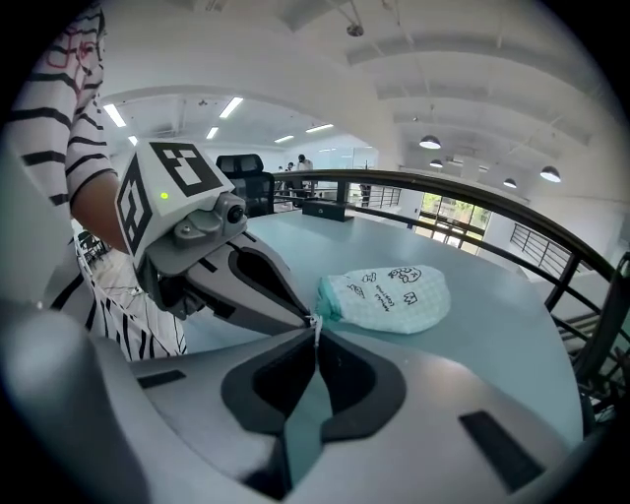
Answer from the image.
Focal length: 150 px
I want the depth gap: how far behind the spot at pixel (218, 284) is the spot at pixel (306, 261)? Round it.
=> Roughly 27cm
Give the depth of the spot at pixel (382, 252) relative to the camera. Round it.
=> Roughly 42cm
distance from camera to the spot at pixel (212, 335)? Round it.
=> Roughly 17cm
